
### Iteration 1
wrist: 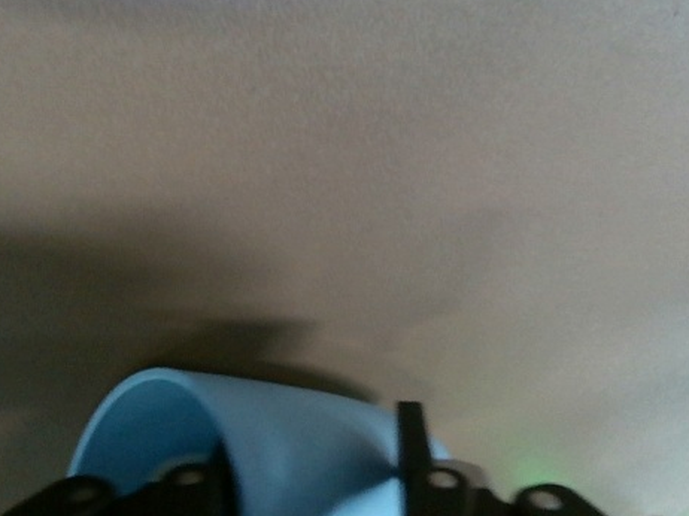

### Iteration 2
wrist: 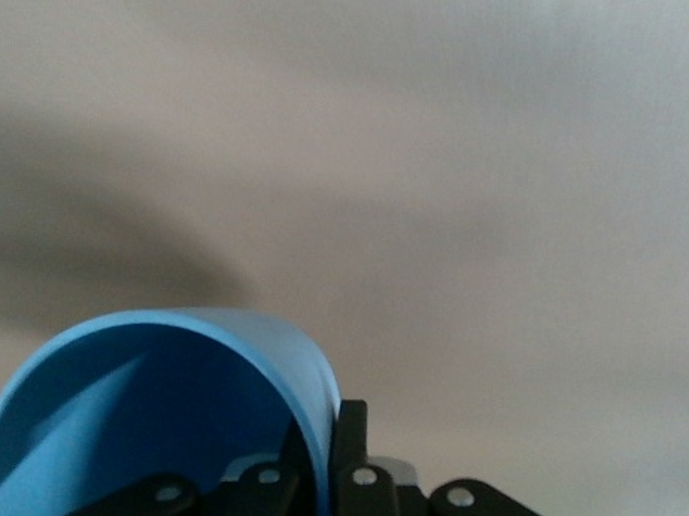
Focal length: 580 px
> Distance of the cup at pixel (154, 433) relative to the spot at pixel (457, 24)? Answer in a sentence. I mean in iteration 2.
It comes to 181 millimetres.
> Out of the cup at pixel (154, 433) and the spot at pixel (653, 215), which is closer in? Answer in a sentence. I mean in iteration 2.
Pretty sure it's the cup at pixel (154, 433).
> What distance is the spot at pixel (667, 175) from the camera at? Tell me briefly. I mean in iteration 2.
Roughly 281 millimetres.
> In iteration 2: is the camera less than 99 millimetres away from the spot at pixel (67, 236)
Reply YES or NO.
NO
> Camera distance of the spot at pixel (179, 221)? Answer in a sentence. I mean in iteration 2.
It's roughly 236 millimetres from the lens.
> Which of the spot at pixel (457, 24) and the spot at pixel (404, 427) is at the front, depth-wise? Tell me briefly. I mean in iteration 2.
Closer: the spot at pixel (457, 24)
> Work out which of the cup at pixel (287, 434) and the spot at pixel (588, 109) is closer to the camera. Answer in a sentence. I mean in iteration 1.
It looks like the cup at pixel (287, 434) is nearer.
